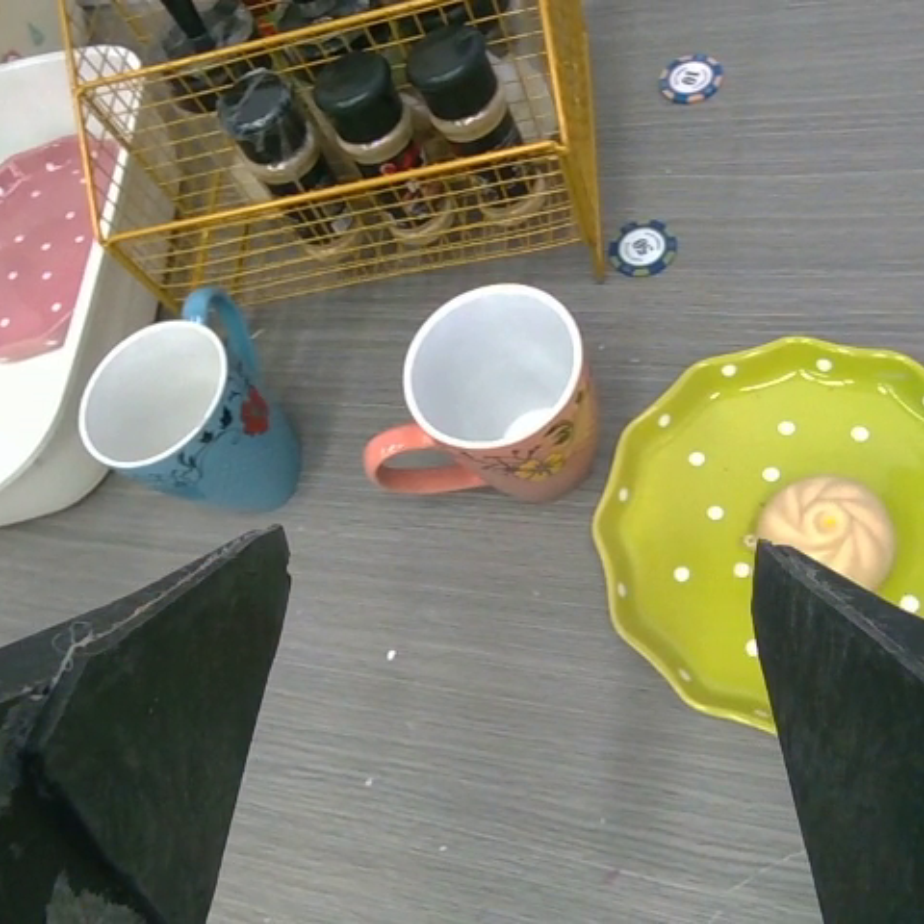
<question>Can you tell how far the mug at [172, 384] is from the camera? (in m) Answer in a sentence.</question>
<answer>The mug at [172, 384] sits 0.438m from the camera.</answer>
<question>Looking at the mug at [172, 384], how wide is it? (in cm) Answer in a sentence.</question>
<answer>The breadth of the mug at [172, 384] is about 8.3cm.</answer>
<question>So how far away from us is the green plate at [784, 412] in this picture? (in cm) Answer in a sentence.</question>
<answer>The distance from the camera to the green plate at [784, 412] is 42.1cm.</answer>
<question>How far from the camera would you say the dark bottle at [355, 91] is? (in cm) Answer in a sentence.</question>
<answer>The estimated depth of the dark bottle at [355, 91] from the camera is 40.1cm.</answer>
